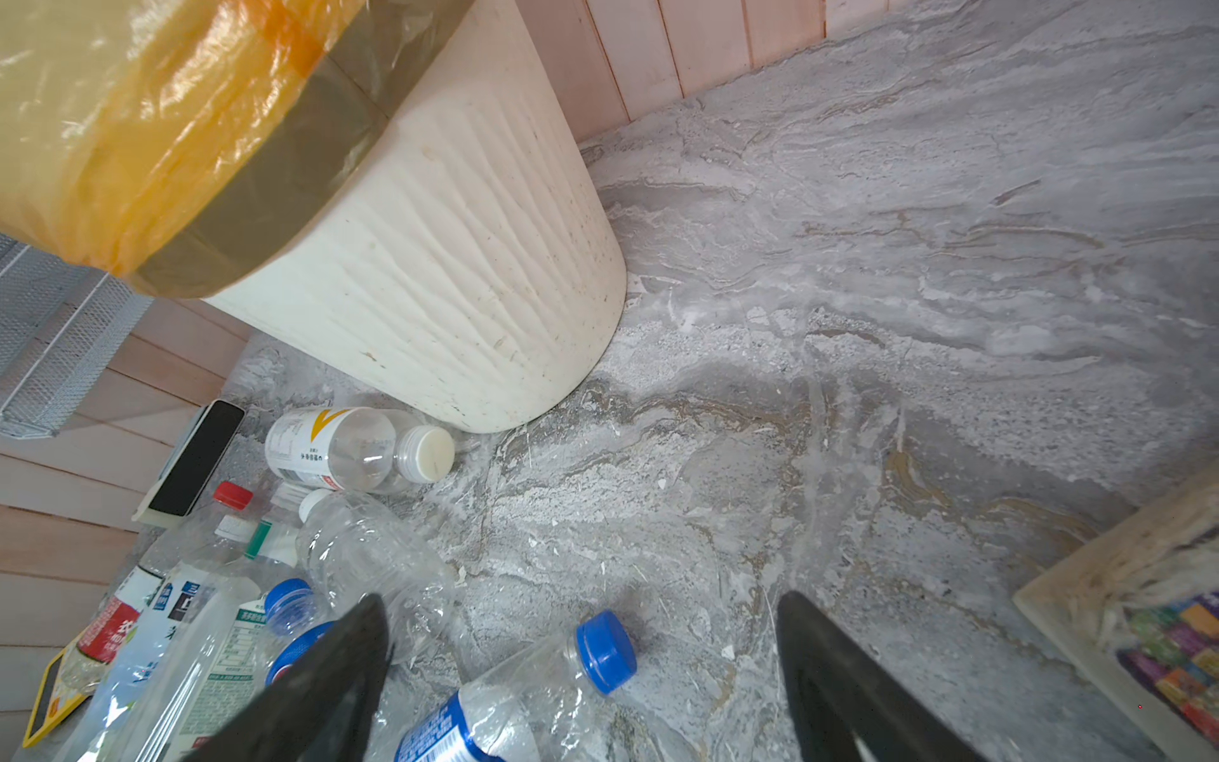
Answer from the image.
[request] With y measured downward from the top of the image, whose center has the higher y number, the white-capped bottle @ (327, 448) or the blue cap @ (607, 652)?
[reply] the blue cap
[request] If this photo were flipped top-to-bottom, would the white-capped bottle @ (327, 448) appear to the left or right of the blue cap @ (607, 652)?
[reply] left
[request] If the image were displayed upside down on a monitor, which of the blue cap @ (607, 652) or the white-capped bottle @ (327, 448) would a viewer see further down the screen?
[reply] the white-capped bottle
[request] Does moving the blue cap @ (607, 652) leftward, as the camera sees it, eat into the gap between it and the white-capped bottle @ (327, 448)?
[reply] yes
